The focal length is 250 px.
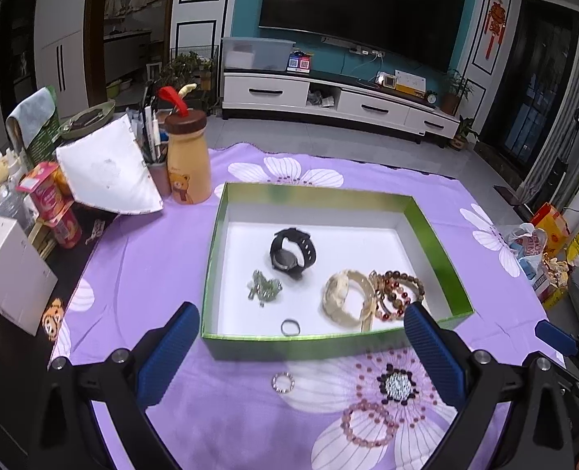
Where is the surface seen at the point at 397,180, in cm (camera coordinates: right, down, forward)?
(24.4, -12.3, 52.5)

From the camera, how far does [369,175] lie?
0.52 meters

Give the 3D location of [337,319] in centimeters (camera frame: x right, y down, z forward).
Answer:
(5.3, 9.4, 26.8)

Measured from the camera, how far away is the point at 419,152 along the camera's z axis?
1.82 m

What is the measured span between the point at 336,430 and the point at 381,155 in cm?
172.4

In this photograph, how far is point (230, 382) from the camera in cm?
21.4

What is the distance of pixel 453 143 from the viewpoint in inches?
80.38

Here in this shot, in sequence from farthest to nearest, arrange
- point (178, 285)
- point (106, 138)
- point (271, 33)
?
point (271, 33) → point (106, 138) → point (178, 285)

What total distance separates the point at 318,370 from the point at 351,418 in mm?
63

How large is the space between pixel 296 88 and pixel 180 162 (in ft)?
5.08

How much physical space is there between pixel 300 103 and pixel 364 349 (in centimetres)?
177.2

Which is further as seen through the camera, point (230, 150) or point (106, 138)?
point (230, 150)

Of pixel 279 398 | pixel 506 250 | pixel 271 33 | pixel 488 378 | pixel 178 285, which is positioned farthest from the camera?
pixel 271 33

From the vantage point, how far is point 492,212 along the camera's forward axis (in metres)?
1.38

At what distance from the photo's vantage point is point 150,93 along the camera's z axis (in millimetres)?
357

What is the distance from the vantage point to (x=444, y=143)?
77.95 inches

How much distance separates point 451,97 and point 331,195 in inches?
93.71

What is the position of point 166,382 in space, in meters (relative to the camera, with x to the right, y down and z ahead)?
(-0.047, 0.055, 0.074)

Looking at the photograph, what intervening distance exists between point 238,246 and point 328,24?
1.95 metres

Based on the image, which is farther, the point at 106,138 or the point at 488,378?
the point at 106,138

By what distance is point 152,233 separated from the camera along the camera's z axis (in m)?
0.33

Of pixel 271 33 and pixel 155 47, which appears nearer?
pixel 271 33

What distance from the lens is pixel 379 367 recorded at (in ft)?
0.79
